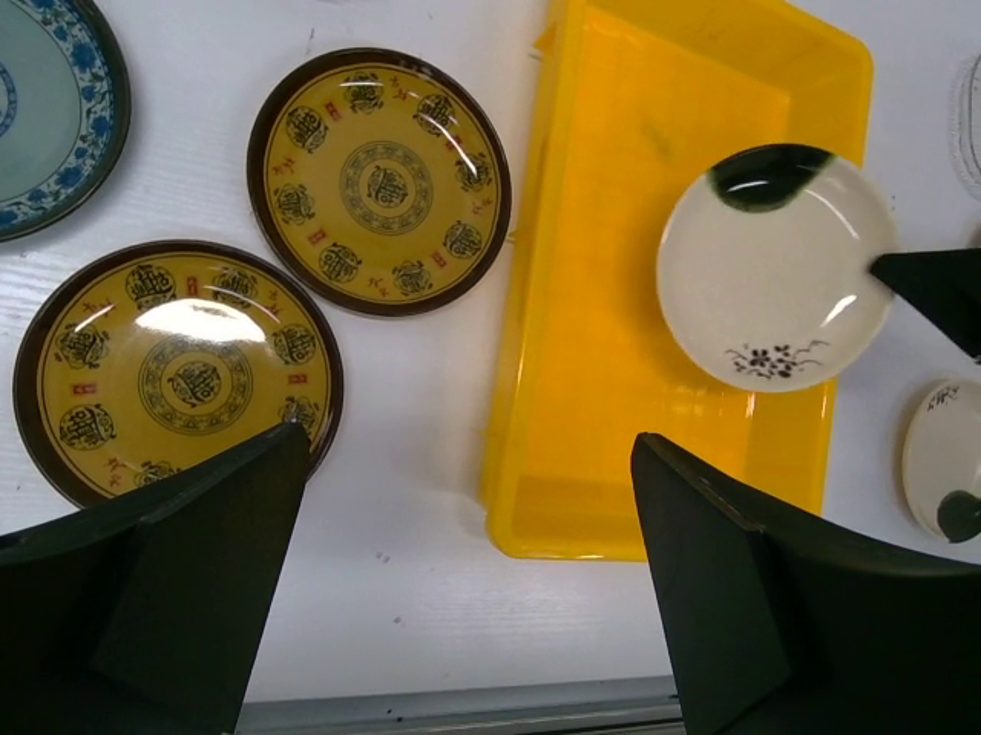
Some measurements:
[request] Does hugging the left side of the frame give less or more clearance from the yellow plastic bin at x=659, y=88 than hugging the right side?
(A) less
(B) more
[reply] (B) more
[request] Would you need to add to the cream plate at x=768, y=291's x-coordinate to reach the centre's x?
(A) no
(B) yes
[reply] (A) no
